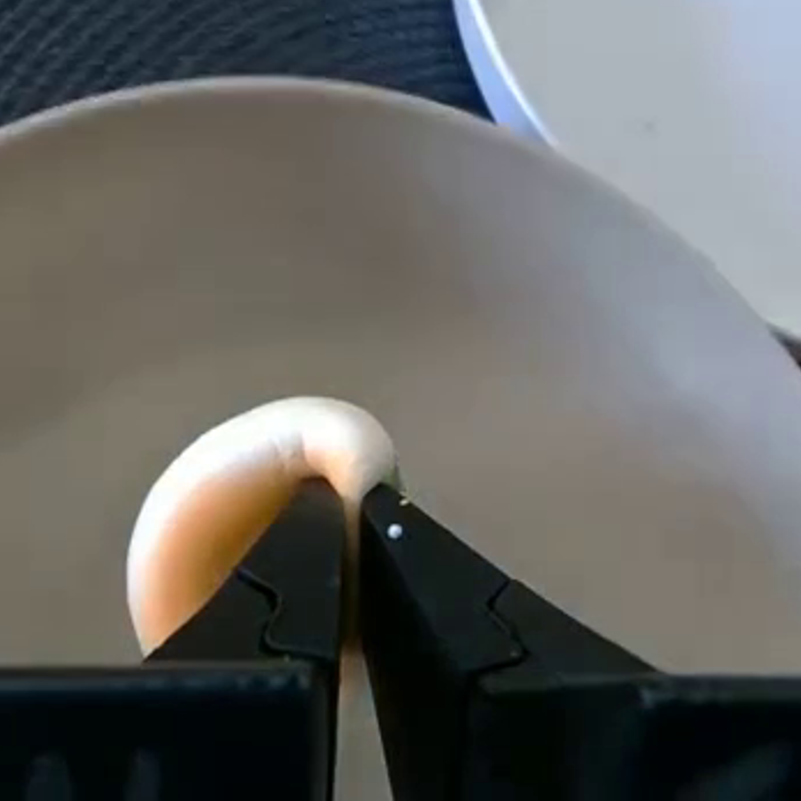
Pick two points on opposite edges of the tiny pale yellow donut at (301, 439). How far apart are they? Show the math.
Physical span ≈ 4.5 cm
Edge pixels: (127, 567), (386, 435)
Apparent span = √((386 − 127)² + (567 − 435)²) = 291 px
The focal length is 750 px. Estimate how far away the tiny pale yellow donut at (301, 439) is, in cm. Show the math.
Distance = focal length × physical span ÷ apparent span = 750 × 4.5 ÷ 291 = 11.6 cm
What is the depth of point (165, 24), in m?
0.16
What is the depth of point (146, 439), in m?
0.13
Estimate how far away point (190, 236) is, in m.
0.13
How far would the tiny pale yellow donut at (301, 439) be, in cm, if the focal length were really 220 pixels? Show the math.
Distance = focal length × physical span ÷ apparent span = 220 × 4.5 ÷ 291 = 3.4 cm
